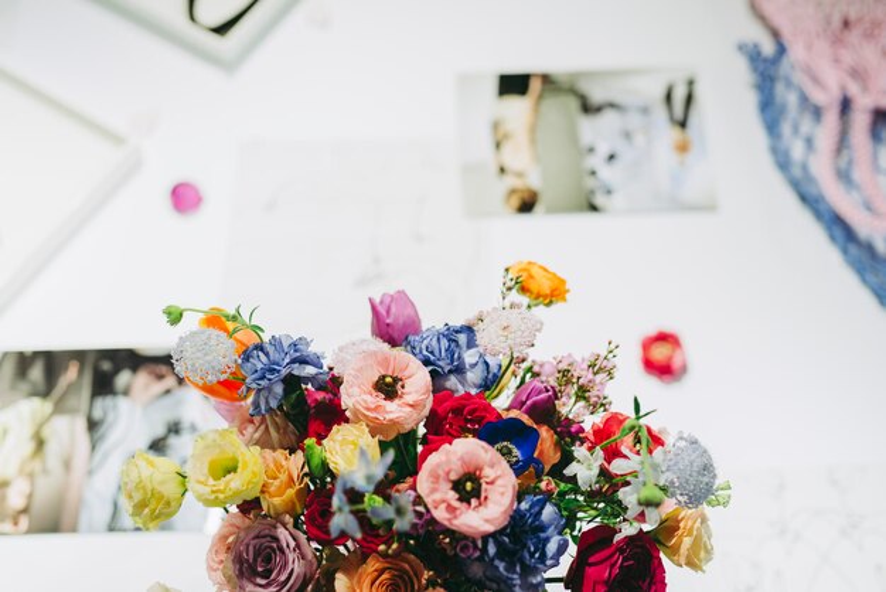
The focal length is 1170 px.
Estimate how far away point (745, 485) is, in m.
1.101
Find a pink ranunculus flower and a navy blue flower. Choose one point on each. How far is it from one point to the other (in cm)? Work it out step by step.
Pink ranunculus flower: at (469, 487), depth ≈ 75.6 cm
Navy blue flower: at (455, 359), depth ≈ 83.5 cm
Difference in the image plane ≈ 7.9 cm
Depth difference = 83.5 - 75.6 = 7.9 cm
Straight-line distance = √(difference in the image plane² + depth difference²) = √(7.9² + 7.9²) = 11.2 cm
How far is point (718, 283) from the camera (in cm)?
122.6
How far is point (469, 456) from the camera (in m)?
0.763
